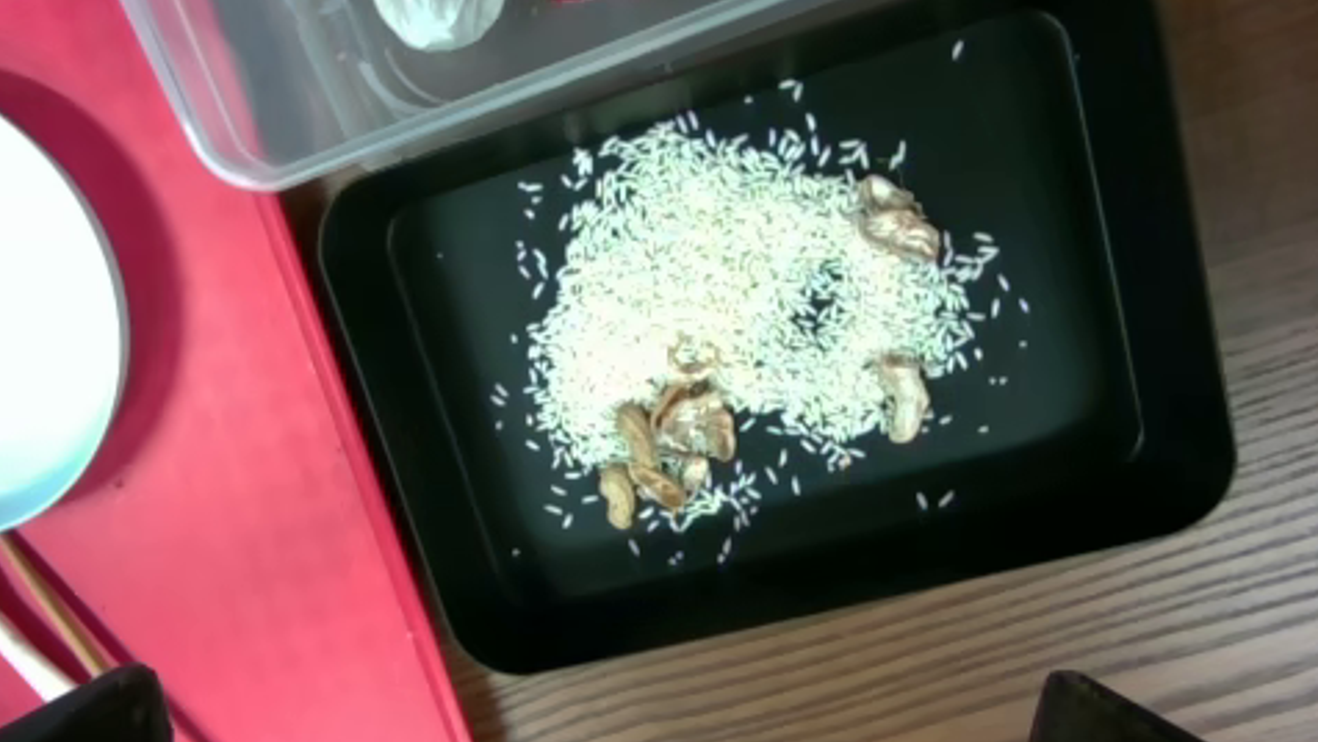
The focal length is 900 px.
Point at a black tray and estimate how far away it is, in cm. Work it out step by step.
Location: (1034, 120)
Endpoints: (385, 472), (1192, 216)
Apparent span = sqrt((1192 - 385)^2 + (472 - 216)^2) = 847 px
Physical span: about 27.8 cm
Distance from the camera = focal length * physical span / apparent span = 900 * 27.8 / 847 = 29.5 cm
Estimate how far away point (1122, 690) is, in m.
0.34
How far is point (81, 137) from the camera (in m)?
0.34
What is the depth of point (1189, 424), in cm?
29.9
